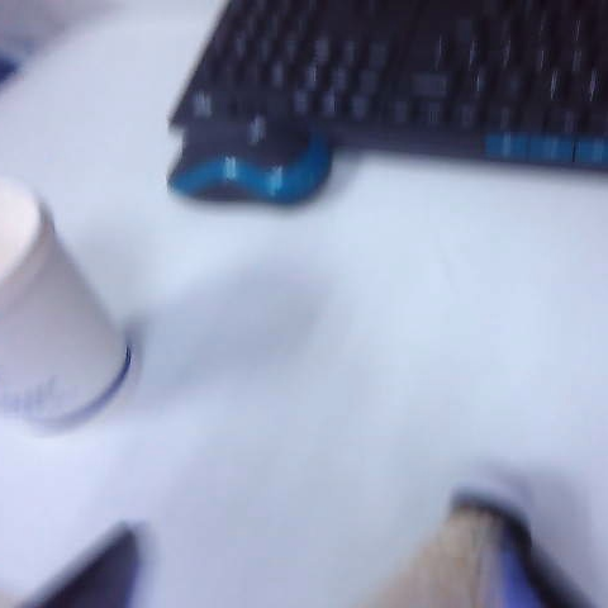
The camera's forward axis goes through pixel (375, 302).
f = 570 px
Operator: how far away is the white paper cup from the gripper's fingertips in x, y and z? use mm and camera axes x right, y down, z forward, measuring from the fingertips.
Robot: -106, -20, 107
